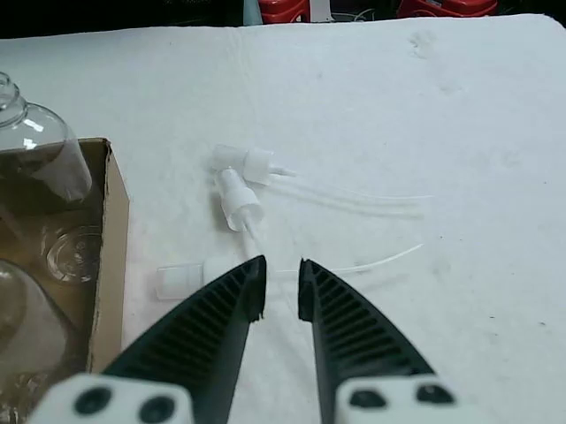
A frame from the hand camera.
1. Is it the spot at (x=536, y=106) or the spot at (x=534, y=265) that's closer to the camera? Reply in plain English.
Between the spot at (x=536, y=106) and the spot at (x=534, y=265), the one that comes first in depth is the spot at (x=534, y=265).
